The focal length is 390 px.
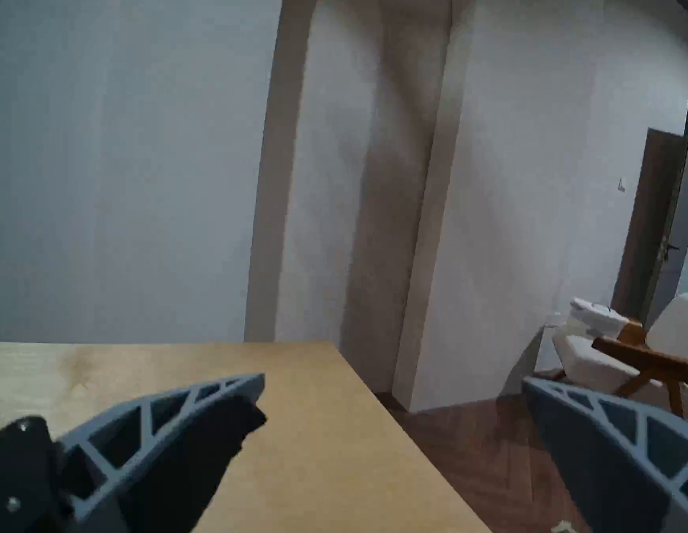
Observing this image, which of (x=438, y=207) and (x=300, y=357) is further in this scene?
(x=438, y=207)

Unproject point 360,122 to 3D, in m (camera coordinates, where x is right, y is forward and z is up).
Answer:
(0.061, 1.615, 0.607)

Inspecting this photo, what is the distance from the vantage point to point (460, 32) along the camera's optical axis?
1570 millimetres

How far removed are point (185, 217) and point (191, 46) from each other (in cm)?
53.4

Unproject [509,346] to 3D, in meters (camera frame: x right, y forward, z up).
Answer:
(0.890, 1.999, -0.437)

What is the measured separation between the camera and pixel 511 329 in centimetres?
197.5

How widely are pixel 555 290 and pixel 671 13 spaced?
97.01 inches

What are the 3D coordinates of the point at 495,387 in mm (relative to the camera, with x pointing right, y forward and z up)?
(826, 2030, -677)

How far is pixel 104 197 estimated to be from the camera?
3.869 feet

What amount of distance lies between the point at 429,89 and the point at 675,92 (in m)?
2.357

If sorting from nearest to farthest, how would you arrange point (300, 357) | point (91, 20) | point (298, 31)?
1. point (300, 357)
2. point (91, 20)
3. point (298, 31)

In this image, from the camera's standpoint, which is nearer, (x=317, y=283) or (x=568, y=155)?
(x=317, y=283)

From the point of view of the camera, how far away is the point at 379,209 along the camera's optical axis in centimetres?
173.7

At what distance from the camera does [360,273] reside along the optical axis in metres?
1.775

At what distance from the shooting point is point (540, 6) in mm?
1587

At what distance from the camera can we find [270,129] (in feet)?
4.908

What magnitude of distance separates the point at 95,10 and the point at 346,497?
1609 millimetres

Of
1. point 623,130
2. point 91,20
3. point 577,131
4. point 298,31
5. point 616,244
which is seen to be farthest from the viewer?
point 616,244

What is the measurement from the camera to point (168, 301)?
51.78 inches

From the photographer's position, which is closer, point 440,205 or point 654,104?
point 440,205

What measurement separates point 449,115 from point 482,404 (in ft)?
4.887

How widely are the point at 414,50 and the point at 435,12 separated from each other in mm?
218

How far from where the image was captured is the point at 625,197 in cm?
242.3
